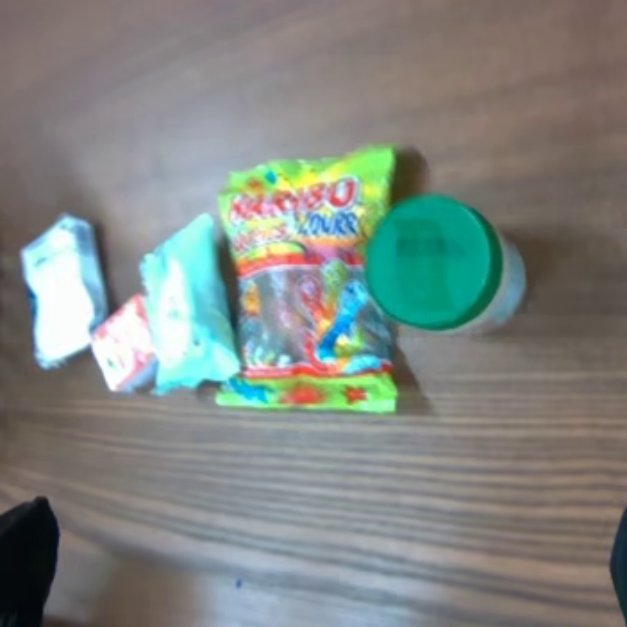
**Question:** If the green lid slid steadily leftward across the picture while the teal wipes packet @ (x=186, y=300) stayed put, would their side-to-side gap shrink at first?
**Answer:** Yes.

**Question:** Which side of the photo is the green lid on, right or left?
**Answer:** Right.

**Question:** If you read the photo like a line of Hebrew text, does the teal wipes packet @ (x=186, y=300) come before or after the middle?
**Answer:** After.

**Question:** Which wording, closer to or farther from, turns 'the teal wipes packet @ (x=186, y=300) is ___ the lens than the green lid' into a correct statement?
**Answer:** Farther from.

